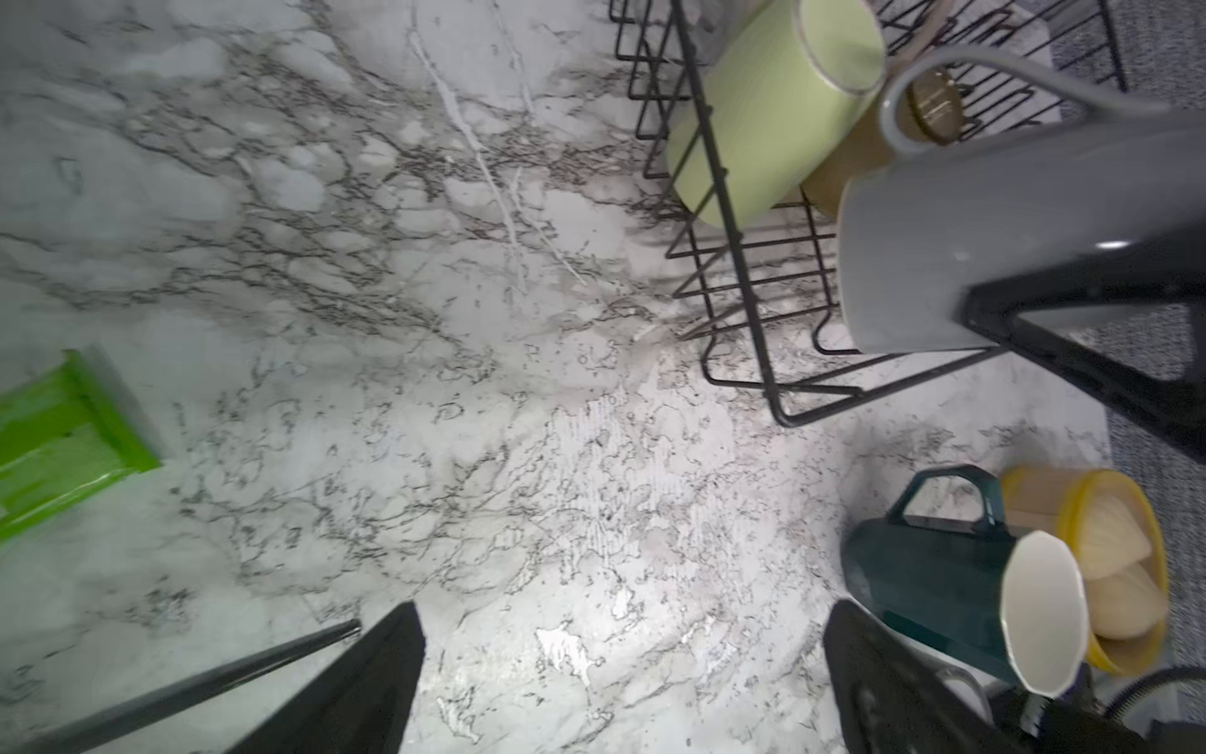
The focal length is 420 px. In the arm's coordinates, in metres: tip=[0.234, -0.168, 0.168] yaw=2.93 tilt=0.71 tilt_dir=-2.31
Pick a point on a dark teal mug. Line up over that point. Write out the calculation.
Dark teal mug: pixel (977, 587)
Spot straight below the gripper: (501, 519)
Offset right in the image ≈ 0.246 m
Offset up in the image ≈ -0.035 m
Image right, in the arm's axes = (cos(yaw), sin(yaw)) = (cos(2.93), sin(2.93)) = (-0.978, 0.210)
Image up, in the arm's axes = (-sin(yaw), cos(yaw)) = (-0.210, -0.978)
Move = offset right * image right + offset up * image up = 0.246 * (-0.978, 0.210) + (-0.035) * (-0.210, -0.978) = (-0.233, 0.086) m
Goal = tip + move = (0.234, -0.168) + (-0.233, 0.086) = (0.001, -0.082) m
Length of the move = sqrt((-0.233)^2 + 0.086^2) = 0.248 m
Already lined up (within 0.02 m)? 0.248 >= 0.02, so no
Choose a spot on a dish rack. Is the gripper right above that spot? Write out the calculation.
Dish rack: pixel (789, 284)
Spot straight below the gripper: (501, 519)
Offset right in the image ≈ 0.219 m
Offset up in the image ≈ 0.161 m
Image right, in the arm's axes = (cos(yaw), sin(yaw)) = (cos(2.93), sin(2.93)) = (-0.978, 0.210)
Image up, in the arm's axes = (-sin(yaw), cos(yaw)) = (-0.210, -0.978)
Move = offset right * image right + offset up * image up = 0.219 * (-0.978, 0.210) + 0.161 * (-0.210, -0.978) = (-0.248, -0.111) m
Goal = tip + move = (0.234, -0.168) + (-0.248, -0.111) = (-0.014, -0.279) m
Length of the move = sqrt((-0.248)^2 + (-0.111)^2) = 0.272 m
Lined up (within 0.02 m)? 0.272 >= 0.02, so no
